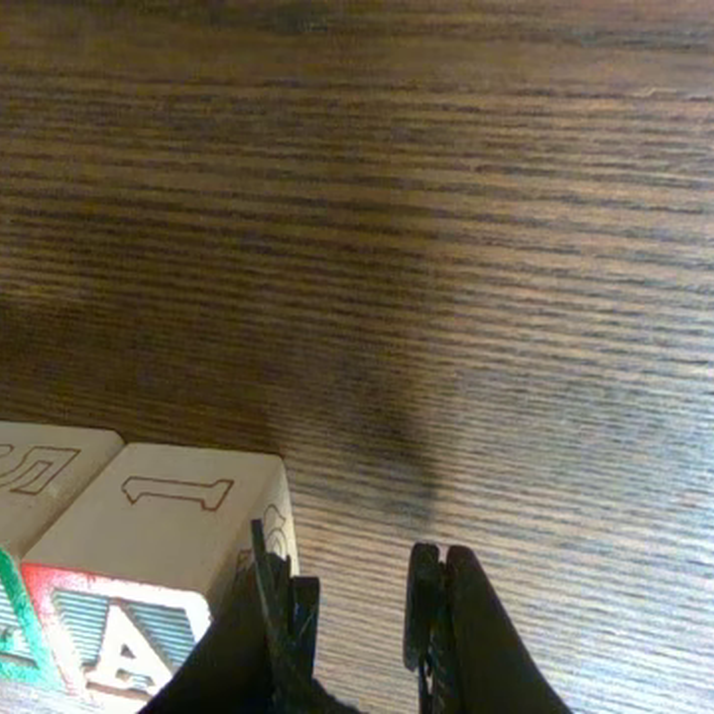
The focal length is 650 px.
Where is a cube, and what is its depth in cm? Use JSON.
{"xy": [131, 566], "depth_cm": 8.7}
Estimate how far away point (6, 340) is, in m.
0.11
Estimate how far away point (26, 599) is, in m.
0.09
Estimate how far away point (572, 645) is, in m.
0.11
